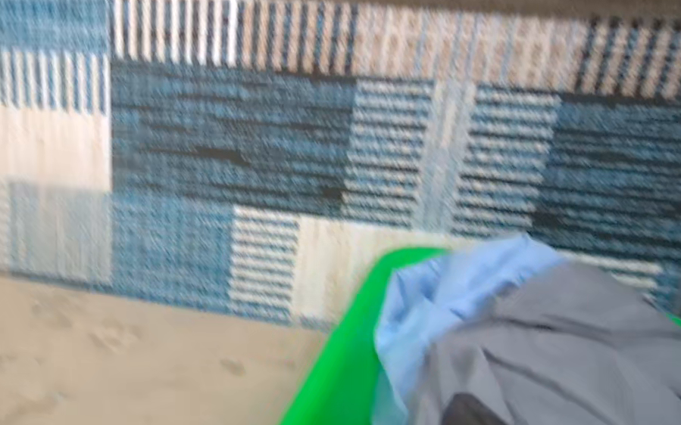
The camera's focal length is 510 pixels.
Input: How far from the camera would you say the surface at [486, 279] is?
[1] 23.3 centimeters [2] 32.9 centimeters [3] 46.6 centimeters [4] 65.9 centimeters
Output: 3
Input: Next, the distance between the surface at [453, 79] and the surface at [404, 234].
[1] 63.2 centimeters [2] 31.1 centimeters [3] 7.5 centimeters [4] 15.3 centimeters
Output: 4
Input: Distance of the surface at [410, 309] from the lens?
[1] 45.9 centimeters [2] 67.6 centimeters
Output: 1
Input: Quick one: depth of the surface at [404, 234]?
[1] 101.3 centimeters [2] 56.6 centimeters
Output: 2
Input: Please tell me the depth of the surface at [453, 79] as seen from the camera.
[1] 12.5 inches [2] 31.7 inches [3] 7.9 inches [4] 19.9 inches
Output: 4
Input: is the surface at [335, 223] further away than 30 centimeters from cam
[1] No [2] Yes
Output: 2
